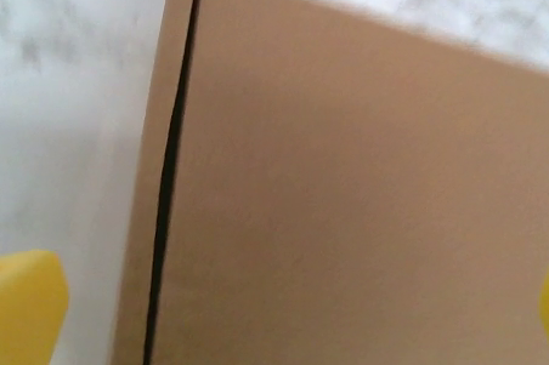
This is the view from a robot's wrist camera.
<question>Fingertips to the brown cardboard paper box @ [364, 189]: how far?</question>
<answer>11.1 centimeters</answer>
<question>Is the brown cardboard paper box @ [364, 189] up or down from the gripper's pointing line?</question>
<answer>down</answer>
